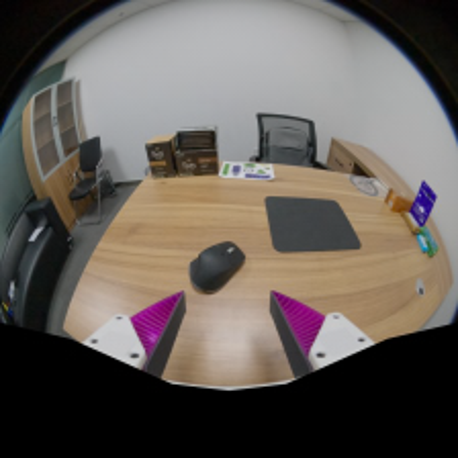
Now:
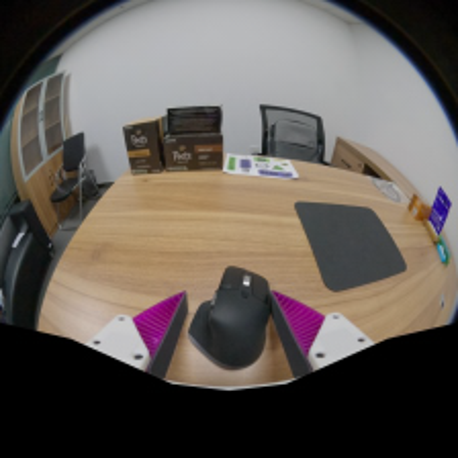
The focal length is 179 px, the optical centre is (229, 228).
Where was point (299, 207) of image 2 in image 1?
[268, 200]
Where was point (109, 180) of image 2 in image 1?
[125, 180]
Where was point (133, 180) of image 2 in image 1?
[154, 183]
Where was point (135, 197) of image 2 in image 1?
[157, 195]
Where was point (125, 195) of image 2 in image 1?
[149, 193]
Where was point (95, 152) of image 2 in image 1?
[110, 154]
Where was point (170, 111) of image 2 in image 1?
[179, 133]
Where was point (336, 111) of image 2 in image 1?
[333, 113]
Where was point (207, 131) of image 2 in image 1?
[206, 148]
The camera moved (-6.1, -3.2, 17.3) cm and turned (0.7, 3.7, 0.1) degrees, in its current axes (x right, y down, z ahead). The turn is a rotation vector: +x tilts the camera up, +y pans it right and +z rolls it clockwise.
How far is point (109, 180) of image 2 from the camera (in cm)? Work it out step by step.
Same point in image 1: (125, 180)
Lens distortion: too large to triangulate
Estimated depth: about 175.8 cm
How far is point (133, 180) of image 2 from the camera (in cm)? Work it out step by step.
Same point in image 1: (154, 183)
Lens distortion: too large to triangulate
Estimated depth: about 40.6 cm
